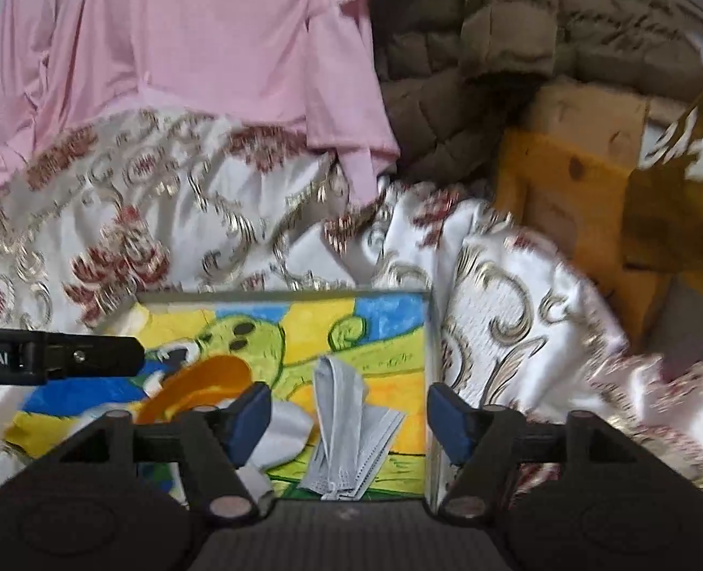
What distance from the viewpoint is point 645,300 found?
26.5cm

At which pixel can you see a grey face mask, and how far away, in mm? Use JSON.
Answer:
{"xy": [347, 430], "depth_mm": 230}

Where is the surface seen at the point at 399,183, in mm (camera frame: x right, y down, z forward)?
(72, -152, 586)

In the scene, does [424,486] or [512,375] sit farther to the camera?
[512,375]

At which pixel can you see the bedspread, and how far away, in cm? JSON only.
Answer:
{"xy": [154, 221], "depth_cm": 46.4}

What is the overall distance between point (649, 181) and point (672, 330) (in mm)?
120

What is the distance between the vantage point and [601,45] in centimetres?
39.4

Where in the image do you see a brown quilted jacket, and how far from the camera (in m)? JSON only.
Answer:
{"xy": [519, 24], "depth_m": 0.343}

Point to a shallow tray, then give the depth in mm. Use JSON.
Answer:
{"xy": [284, 299], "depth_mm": 410}

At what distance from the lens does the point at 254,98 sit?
0.78 m

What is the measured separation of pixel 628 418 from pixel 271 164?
0.50 meters

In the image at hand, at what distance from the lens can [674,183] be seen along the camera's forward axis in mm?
210

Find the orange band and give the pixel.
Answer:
(201, 385)

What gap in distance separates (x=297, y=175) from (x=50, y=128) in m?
0.73

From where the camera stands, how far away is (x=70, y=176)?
1.583 feet

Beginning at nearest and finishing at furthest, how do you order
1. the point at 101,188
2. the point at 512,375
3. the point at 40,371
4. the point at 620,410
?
the point at 40,371 < the point at 620,410 < the point at 512,375 < the point at 101,188

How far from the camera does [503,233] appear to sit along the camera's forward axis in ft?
1.14

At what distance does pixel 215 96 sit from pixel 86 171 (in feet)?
1.26

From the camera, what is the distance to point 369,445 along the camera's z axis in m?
0.25

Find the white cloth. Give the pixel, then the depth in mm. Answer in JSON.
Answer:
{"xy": [284, 421], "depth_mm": 250}

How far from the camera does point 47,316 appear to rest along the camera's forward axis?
40.8 centimetres

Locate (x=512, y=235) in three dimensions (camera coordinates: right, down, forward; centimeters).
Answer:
(14.5, -4.5, 34.0)

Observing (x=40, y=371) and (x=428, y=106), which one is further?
(x=428, y=106)
